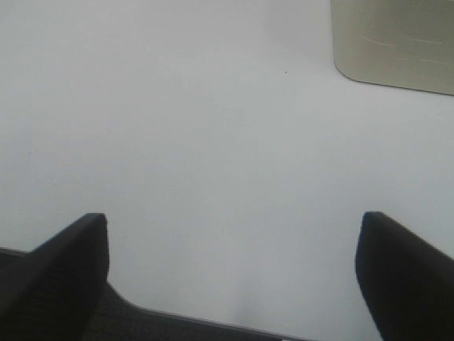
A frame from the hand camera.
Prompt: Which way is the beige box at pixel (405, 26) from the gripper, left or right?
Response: From what I can see, right.

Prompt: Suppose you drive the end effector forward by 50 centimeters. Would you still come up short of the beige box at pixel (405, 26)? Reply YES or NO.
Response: NO.

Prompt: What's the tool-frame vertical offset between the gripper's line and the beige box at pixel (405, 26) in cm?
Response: 4.0 centimeters up in the wrist view.

